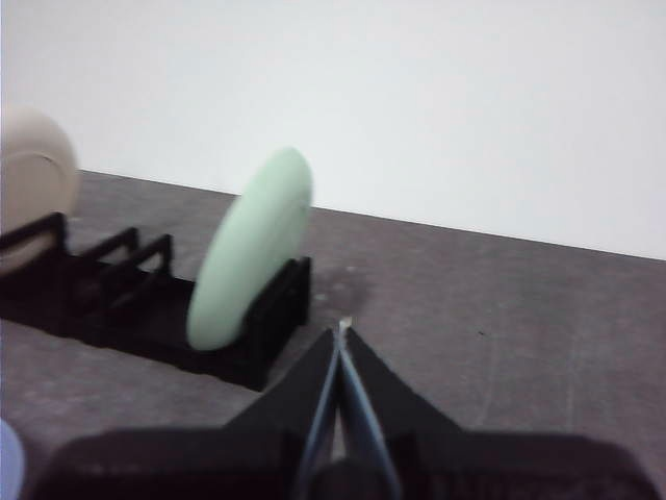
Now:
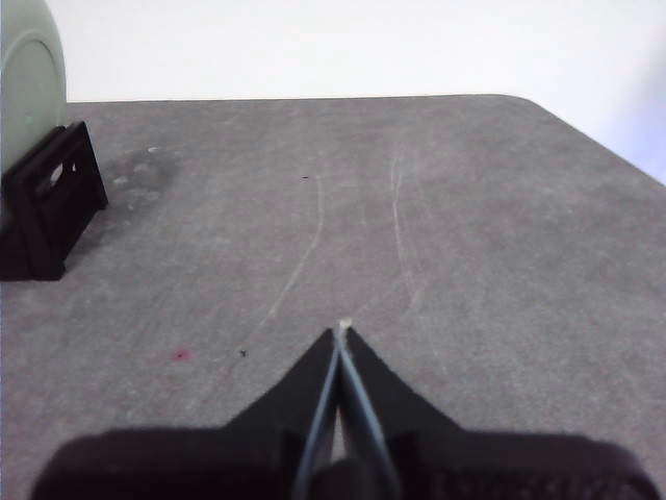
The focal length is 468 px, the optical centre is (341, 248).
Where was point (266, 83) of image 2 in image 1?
[460, 216]
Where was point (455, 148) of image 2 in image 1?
[651, 334]
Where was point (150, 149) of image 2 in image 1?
[348, 268]
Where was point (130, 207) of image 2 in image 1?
[325, 328]
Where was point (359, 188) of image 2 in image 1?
[535, 361]
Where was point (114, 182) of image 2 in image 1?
[316, 298]
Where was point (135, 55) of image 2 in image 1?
[354, 177]
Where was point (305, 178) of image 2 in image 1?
[481, 334]
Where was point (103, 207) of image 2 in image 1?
[303, 323]
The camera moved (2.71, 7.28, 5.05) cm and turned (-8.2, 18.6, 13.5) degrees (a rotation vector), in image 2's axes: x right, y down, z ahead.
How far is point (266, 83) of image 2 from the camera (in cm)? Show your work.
Same point in image 1: (460, 216)
Lens distortion: small
Without the rotation = (460, 216) rotated by (8.2, -18.6, -13.5) degrees = (289, 140)
Disparity in y = 140 - 83 = 57 px
Pixels from centre = 140 - 248 = -108 px
Depth = (focal length * move down - pixels from centre * move ahead) / disparity = (468 * 7.28 - (-108) * 5.05) / 57 = (3407.04 - (-545.4)) / 57 = 3952.44 / 57 = 69.3 cm
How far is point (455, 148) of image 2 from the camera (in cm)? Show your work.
Same point in image 1: (651, 334)
Lens distortion: small
Without the rotation = (651, 334) rotated by (8.2, -18.6, -13.5) degrees = (468, 212)
Disparity in y = 212 - 148 = 64 px
Pixels from centre = 212 - 248 = -36 px
Depth = (focal length * move down - pixels from centre * move ahead) / disparity = (468 * 7.28 - (-36) * 5.05) / 64 = (3407.04 - (-181.8)) / 64 = 3588.84 / 64 = 56.1 cm
